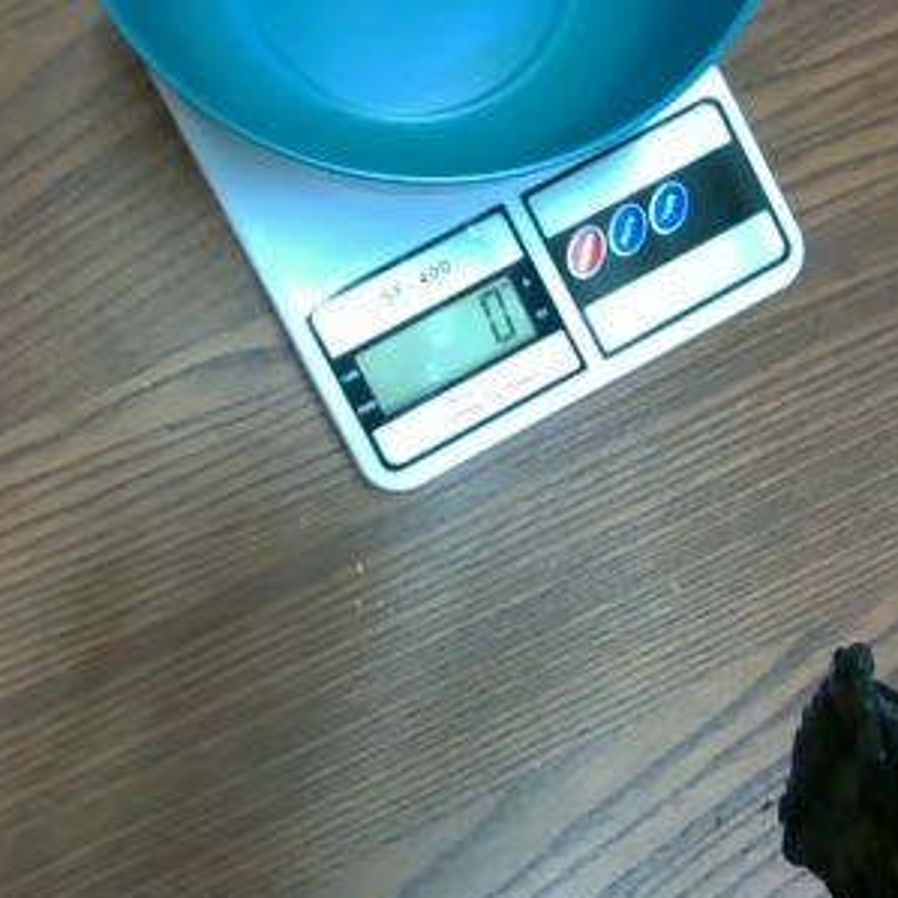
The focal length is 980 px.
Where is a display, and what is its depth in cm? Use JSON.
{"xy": [479, 325], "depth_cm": 29.0}
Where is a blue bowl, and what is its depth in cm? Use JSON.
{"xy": [430, 1], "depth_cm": 27.6}
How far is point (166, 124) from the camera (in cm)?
31.3
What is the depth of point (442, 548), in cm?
30.1
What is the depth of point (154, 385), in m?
0.305
